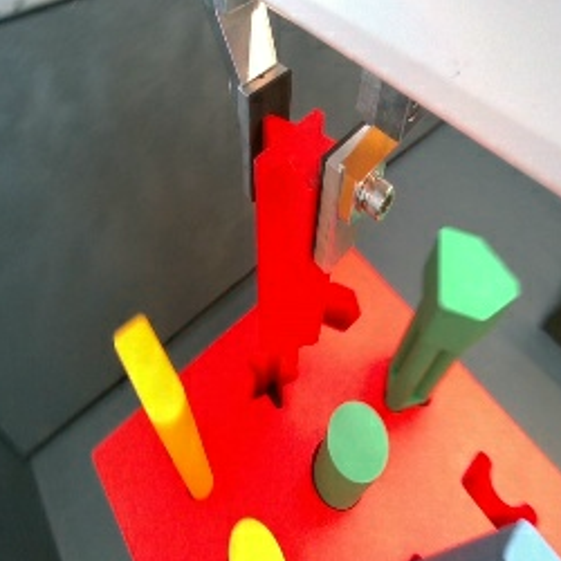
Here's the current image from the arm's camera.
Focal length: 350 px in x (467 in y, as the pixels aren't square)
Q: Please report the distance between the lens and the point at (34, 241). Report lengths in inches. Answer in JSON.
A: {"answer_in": 9.9}
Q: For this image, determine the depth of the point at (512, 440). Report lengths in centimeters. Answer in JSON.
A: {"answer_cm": 23.8}
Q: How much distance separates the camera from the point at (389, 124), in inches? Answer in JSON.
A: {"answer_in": 4.0}
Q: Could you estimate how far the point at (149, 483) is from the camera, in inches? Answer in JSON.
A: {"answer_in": 8.4}
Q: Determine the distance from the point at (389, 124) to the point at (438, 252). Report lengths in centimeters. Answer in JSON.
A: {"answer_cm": 9.6}
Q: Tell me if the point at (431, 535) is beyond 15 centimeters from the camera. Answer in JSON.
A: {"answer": true}
